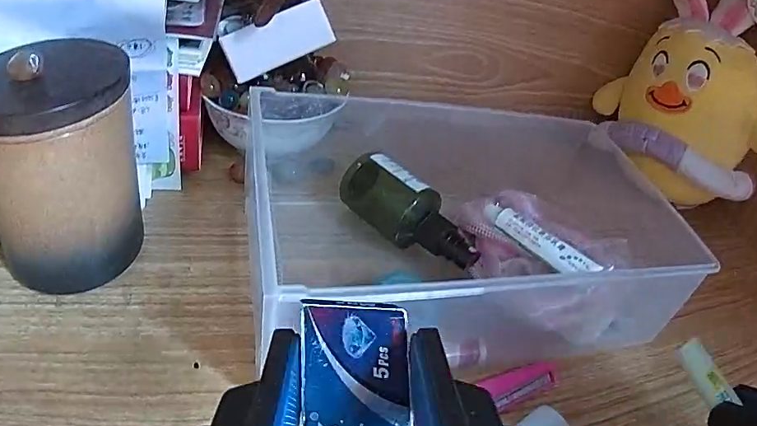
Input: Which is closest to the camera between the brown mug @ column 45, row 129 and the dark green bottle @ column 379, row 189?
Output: brown mug
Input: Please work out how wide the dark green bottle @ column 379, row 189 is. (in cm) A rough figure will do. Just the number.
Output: 4
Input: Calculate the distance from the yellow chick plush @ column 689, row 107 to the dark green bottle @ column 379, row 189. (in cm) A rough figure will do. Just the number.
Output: 29
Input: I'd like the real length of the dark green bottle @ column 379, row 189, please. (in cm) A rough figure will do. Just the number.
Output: 9
